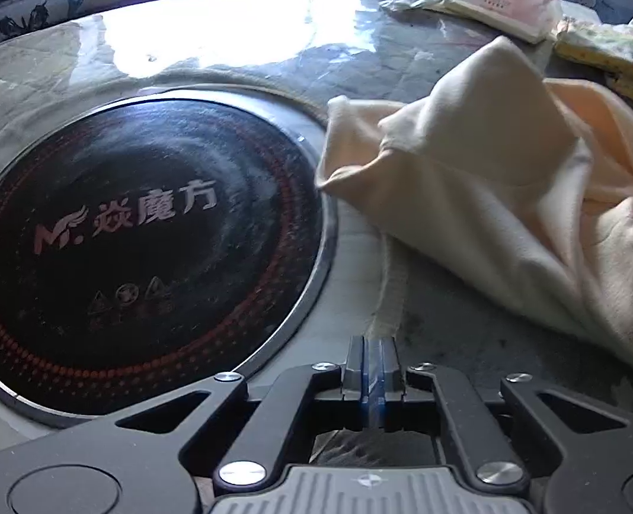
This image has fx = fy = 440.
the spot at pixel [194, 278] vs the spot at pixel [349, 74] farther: the spot at pixel [349, 74]
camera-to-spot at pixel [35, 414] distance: 157 millimeters
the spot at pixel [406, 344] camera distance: 186 millimeters
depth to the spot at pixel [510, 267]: 190 millimeters
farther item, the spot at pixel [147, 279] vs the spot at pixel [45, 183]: the spot at pixel [45, 183]
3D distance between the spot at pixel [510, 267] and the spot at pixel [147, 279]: 174 millimeters
